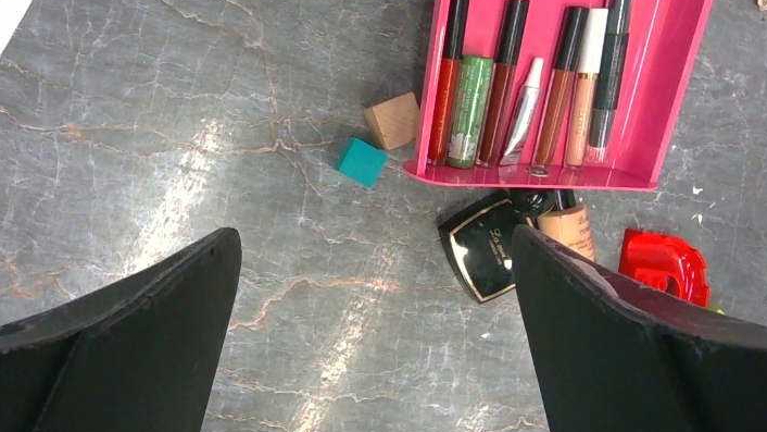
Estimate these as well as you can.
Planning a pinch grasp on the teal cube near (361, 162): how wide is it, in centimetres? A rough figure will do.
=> 3 centimetres, roughly.
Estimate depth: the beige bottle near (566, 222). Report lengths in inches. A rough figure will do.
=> I'd say 13 inches.
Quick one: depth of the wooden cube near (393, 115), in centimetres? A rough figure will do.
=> 30 centimetres.
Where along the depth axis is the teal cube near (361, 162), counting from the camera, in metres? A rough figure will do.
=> It's about 0.31 metres away.
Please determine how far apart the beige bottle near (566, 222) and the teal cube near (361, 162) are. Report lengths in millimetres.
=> Roughly 154 millimetres.
